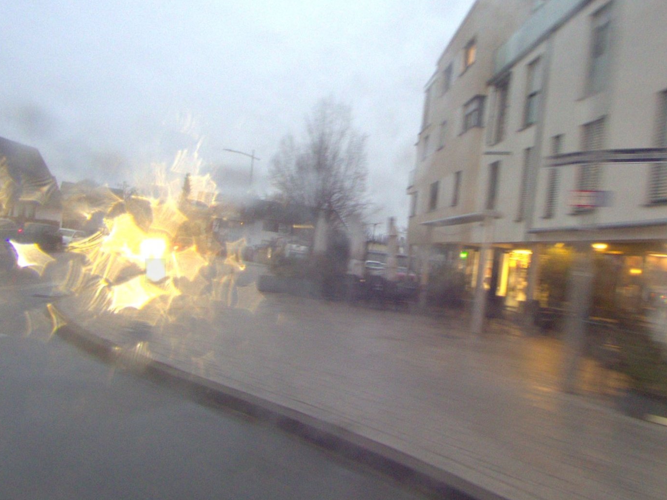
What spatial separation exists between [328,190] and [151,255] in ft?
150

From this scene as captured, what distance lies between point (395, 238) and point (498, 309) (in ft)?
17.9

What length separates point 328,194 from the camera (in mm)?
23168

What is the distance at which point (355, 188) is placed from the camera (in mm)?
22648

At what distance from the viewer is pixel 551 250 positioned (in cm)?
1612

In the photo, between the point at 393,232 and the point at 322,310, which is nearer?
the point at 322,310

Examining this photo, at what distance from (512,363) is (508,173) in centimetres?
1151

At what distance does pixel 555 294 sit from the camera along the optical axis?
1522cm

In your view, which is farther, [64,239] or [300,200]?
[64,239]

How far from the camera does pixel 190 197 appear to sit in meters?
77.7

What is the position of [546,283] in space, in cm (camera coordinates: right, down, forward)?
(732, 111, 1591)

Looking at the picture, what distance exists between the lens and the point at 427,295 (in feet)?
54.7

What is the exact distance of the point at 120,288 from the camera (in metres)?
15.1

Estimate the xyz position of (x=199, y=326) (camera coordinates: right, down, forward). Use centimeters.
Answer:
(-224, 123, 820)

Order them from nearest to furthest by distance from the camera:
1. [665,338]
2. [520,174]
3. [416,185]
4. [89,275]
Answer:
1. [665,338]
2. [520,174]
3. [89,275]
4. [416,185]

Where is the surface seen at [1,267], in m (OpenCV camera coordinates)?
(-11.70, 0.62, 17.75)

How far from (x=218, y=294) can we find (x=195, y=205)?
215 feet

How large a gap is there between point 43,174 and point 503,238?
50.4m

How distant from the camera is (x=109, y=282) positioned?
15903 mm

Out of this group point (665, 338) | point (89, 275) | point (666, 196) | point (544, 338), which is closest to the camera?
point (665, 338)

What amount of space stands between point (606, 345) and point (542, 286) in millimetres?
9473

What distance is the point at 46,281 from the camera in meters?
14.8

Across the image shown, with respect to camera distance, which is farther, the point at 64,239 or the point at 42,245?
the point at 64,239
